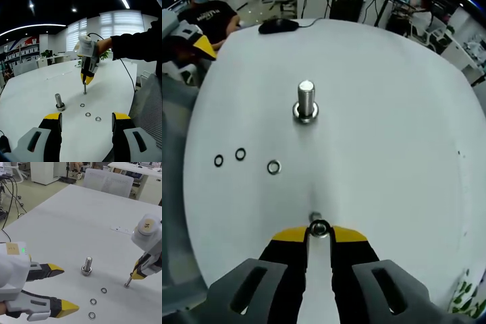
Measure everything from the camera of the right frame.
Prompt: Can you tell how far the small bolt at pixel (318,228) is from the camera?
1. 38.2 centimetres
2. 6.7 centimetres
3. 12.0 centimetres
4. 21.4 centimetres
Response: 3

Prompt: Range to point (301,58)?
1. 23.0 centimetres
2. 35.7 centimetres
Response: 1

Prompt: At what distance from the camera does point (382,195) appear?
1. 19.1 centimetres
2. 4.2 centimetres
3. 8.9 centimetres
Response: 1

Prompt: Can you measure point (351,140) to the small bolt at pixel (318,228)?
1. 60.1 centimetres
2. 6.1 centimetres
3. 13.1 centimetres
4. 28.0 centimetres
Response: 3

